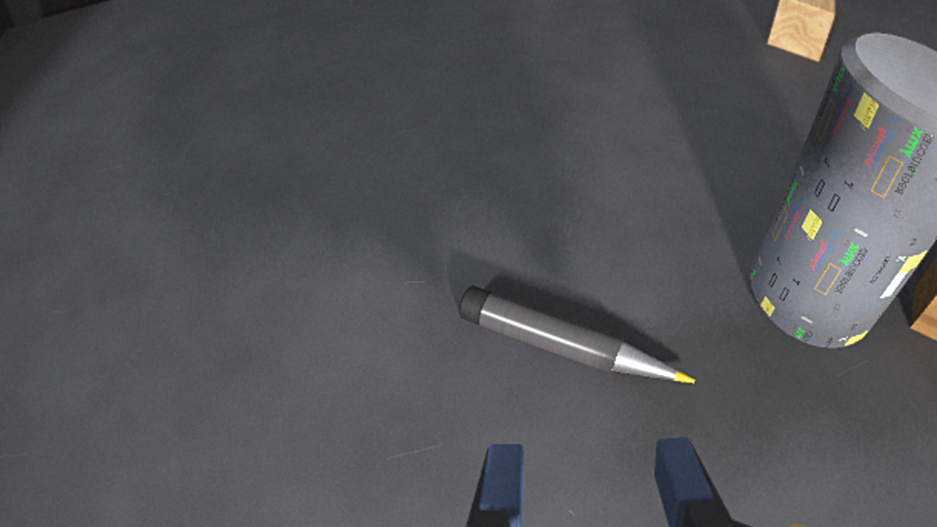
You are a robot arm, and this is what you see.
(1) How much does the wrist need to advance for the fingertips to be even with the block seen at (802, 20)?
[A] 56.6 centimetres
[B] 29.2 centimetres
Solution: B
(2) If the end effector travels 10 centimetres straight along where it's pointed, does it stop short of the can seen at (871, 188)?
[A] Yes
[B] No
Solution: B
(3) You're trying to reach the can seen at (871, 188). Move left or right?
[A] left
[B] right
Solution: B
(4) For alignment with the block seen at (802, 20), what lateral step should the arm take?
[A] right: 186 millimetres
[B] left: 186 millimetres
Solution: A
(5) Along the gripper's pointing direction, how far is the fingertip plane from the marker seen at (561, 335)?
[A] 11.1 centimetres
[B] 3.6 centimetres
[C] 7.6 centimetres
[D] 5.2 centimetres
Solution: C
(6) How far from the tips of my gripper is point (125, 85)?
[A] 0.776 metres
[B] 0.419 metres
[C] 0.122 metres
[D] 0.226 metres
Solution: B
